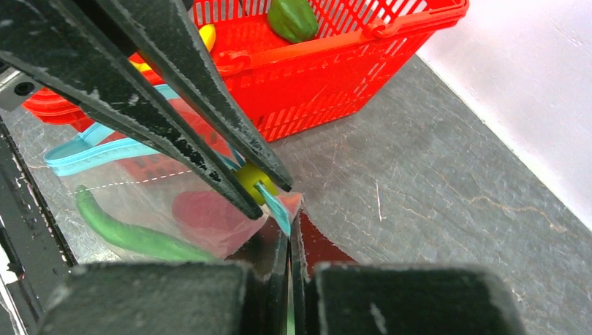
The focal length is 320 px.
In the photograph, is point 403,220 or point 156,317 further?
point 403,220

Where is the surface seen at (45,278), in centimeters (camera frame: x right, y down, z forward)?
(-28.9, 12.8, 35.8)

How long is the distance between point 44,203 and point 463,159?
0.656 m

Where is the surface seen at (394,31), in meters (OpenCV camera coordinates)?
(0.097, -0.133, 0.310)

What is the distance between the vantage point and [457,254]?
49.0 centimetres

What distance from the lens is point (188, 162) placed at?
0.281ft

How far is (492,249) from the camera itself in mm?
508

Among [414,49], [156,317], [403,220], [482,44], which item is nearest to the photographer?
[156,317]

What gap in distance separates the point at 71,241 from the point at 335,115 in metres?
0.403

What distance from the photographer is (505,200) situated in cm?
55.8

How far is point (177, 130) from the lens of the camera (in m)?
0.079

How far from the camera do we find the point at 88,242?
15.14 inches

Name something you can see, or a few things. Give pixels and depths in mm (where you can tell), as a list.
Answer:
- zipper (95, 150)
- yellow slider (251, 182): 96 mm
- food (204, 212)

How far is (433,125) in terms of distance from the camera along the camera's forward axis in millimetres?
598

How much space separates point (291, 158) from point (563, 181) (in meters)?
0.513

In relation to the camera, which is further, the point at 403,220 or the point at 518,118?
the point at 518,118

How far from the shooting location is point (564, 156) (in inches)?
22.39

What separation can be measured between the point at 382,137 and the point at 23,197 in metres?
0.528
